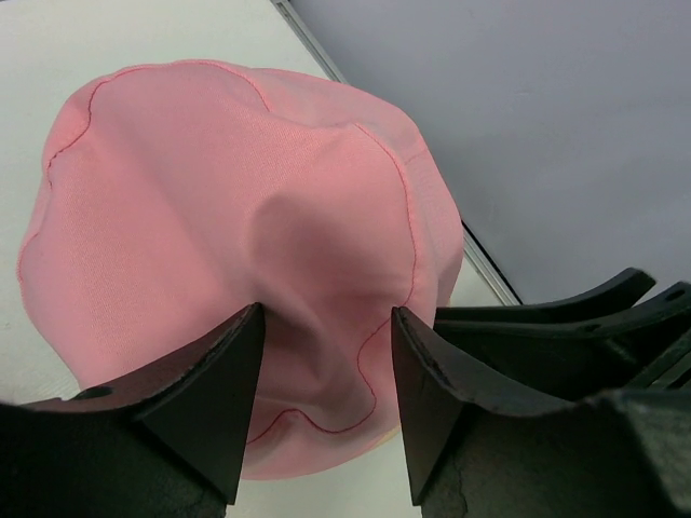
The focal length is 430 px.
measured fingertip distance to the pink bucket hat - 0.058 m
